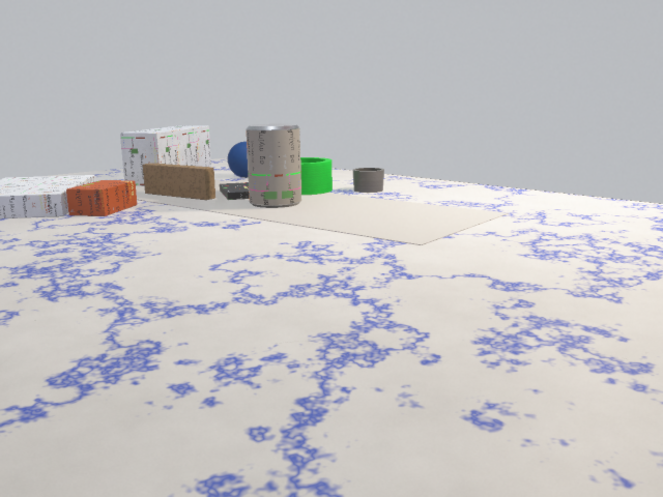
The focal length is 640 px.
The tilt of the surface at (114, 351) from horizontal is 0 deg.
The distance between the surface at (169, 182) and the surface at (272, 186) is 206 millimeters.
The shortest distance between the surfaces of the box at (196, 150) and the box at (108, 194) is 171 millimeters.
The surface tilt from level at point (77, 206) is 90 deg.
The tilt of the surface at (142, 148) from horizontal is 90 deg.
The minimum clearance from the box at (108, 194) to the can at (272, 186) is 163 millimeters.
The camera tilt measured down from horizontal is 14 deg.
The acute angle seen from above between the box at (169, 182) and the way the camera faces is 57 deg.
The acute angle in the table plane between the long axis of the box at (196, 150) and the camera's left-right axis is 75 deg.
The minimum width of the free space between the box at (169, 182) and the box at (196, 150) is 59 millimeters.
